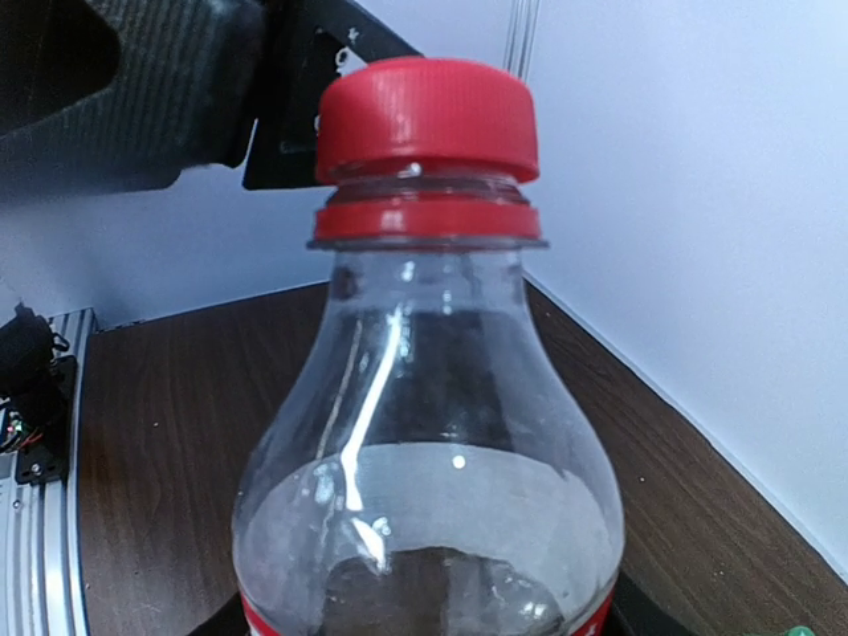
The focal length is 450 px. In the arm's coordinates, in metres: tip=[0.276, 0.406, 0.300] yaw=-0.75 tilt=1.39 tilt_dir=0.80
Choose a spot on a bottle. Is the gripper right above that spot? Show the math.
Bottle: at (428, 493)
Where the gripper would land: (437, 555)
Gap right in the image ≈ -0.007 m
Gap up in the image ≈ -0.017 m (as if seen from straight overhead; perspective puts the point's pixel above the landing spot)
Image right, in the arm's axes = (cos(yaw), sin(yaw)) = (cos(-0.75), sin(-0.75)) = (0.732, -0.682)
Image up, in the arm's axes = (-sin(yaw), cos(yaw)) = (0.682, 0.732)
Move = gap right × image right + gap up × image up = -0.007 × (0.732, -0.682) + (-0.017) × (0.682, 0.732) = (-0.017, -0.008) m
Target = tip + move = (0.276, 0.406) + (-0.017, -0.008) = (0.259, 0.398) m
Distance to move = √((-0.017)² + (-0.008)²) = 0.019 m
Lined up (within 0.02 m)? 0.019 < 0.02, so yes
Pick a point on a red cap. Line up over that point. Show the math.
Red cap: at (431, 113)
Where the gripper would land: (437, 555)
Gap right in the image ≈ -0.011 m
Gap up in the image ≈ 0.002 m
Image right, in the arm's axes = (cos(yaw), sin(yaw)) = (cos(-0.75), sin(-0.75)) = (0.732, -0.682)
Image up, in the arm's axes = (-sin(yaw), cos(yaw)) = (0.682, 0.732)
Move = gap right × image right + gap up × image up = -0.011 × (0.732, -0.682) + 0.002 × (0.682, 0.732) = (-0.007, 0.009) m
Target = tip + move = (0.276, 0.406) + (-0.007, 0.009) = (0.269, 0.415) m
Distance to move = √((-0.007)² + 0.009²) = 0.011 m
Lined up to begin with (within 0.02 m)? 0.011 < 0.02, so yes
